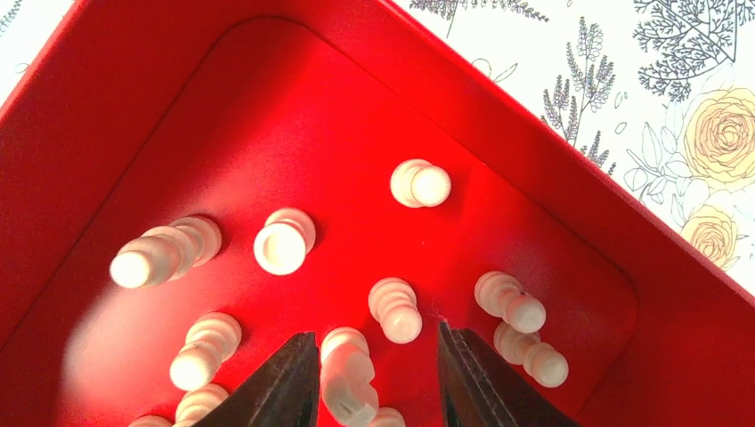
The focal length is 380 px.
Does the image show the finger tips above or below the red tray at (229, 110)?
Below.
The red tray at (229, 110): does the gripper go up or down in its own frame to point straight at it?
Up.
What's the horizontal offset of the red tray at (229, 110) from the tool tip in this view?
Left 5.0 cm.
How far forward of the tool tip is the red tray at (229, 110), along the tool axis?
4.9 cm.
